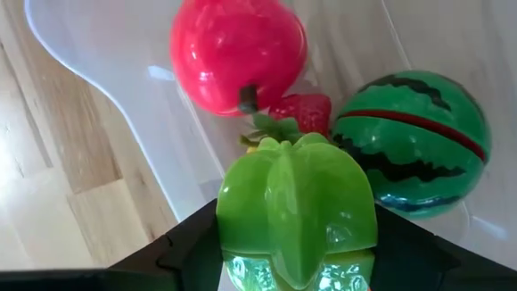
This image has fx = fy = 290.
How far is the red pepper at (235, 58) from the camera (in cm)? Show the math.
Physical size ≈ 5.9 cm
Edge pixels: (171, 58), (306, 58)
Size in pixels = 306 - 171 = 135 px
Depth = focal length · physical size / size in pixels = 290 · 5.9 / 135 = 12.7 cm
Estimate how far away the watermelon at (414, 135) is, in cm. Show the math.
Physical size ≈ 6.1 cm
Edge pixels: (375, 80), (460, 199)
Size in pixels = √((460 - 375)² + (199 - 80)²) = 146 px
Depth = focal length · physical size / size in pixels = 290 · 6.1 / 146 = 12.1 cm
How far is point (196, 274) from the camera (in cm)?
6.9
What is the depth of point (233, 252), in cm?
8.7
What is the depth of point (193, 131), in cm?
17.4
